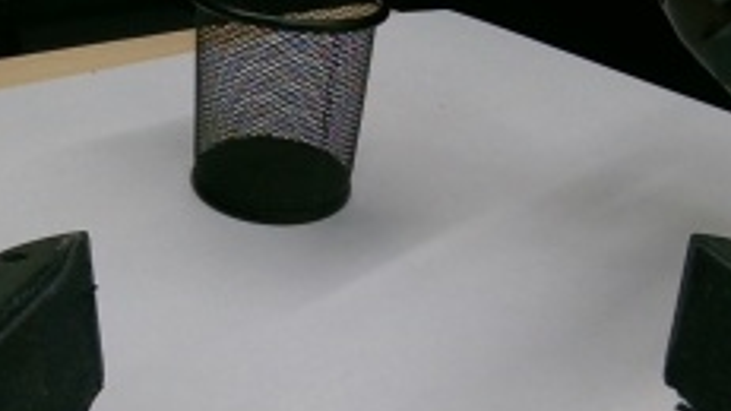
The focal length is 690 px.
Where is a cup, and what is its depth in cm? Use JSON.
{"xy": [283, 86], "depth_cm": 29.4}
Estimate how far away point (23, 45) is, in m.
1.03
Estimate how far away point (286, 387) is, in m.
0.25
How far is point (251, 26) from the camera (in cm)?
27.7
